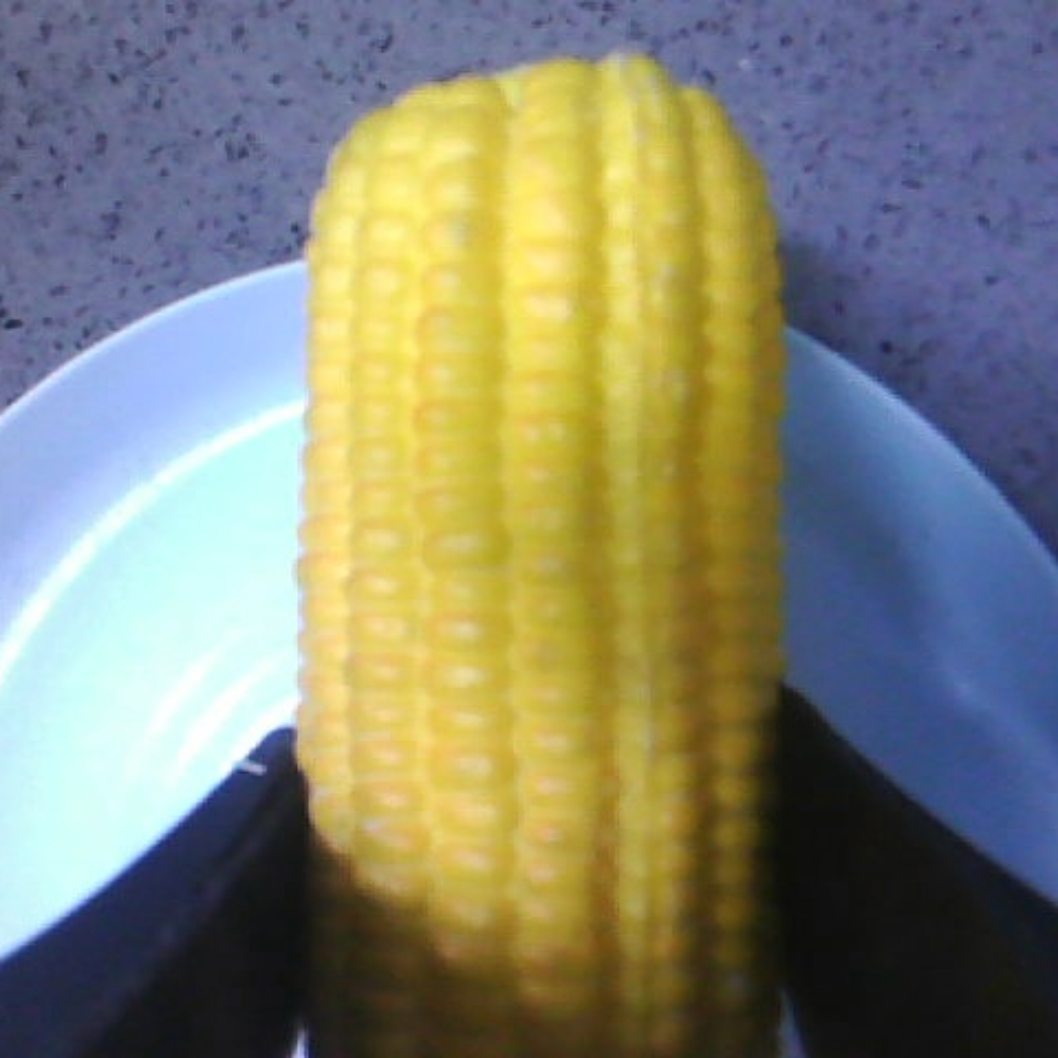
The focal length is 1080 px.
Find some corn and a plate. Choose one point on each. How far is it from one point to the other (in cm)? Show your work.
Corn: at (538, 563), depth ≈ 9.6 cm
Plate: at (62, 644), depth ≈ 16.5 cm
Difference in the image plane ≈ 7.3 cm
Depth difference = 16.5 − 9.6 = 6.9 cm
Distance = √(difference in the image plane² + depth difference²) = √(7.3² + 6.9²) = 10.0 cm
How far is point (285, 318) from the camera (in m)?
0.159
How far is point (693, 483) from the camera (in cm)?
10.0
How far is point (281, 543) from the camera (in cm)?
16.4
